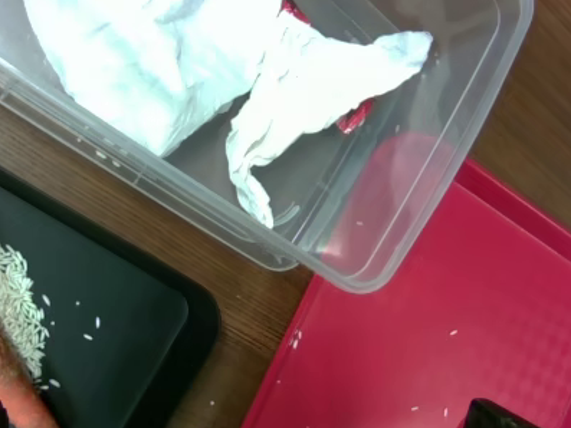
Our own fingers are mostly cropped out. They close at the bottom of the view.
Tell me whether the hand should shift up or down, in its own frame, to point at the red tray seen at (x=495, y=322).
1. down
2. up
1. down
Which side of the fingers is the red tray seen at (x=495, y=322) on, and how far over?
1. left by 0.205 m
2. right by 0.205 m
2. right by 0.205 m
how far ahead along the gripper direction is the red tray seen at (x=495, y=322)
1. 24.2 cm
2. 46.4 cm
1. 24.2 cm
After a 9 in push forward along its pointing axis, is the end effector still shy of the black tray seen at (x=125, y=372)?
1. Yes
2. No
2. No
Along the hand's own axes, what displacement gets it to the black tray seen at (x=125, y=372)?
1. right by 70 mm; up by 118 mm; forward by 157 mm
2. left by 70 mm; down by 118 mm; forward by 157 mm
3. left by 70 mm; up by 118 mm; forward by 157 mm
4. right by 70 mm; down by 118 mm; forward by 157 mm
2. left by 70 mm; down by 118 mm; forward by 157 mm
